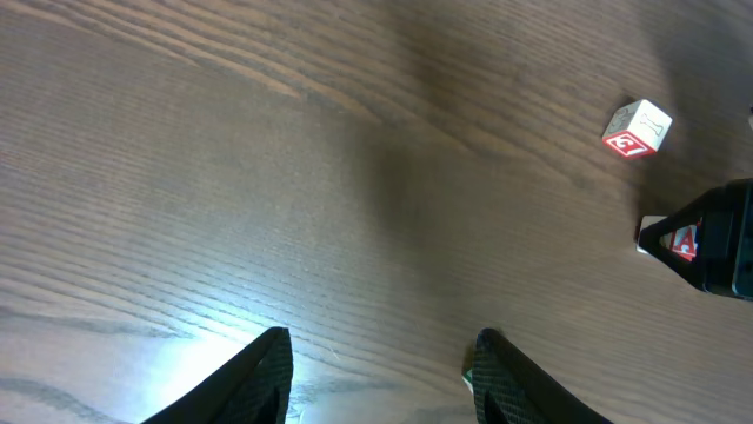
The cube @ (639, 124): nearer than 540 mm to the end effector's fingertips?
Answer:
yes
